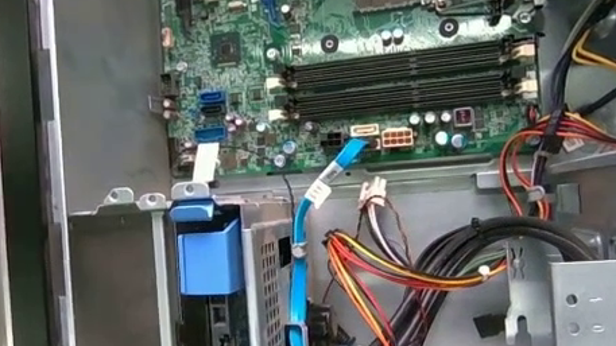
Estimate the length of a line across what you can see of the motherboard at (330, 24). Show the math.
True size ≈ 24.2 cm
Edges: (162, 24), (531, 24)
Apparent size = 531 − 162 = 369 px
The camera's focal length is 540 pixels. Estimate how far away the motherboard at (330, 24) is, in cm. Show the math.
Depth = focal length × true size ÷ apparent size = 540 × 24.2 ÷ 369 = 35.4 cm
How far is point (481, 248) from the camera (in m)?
0.293
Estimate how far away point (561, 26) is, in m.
0.321
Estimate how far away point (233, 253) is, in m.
0.227
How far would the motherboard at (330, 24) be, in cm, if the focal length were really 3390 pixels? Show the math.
Depth = focal length × true size ÷ apparent size = 3390 × 24.2 ÷ 369 = 222.3 cm
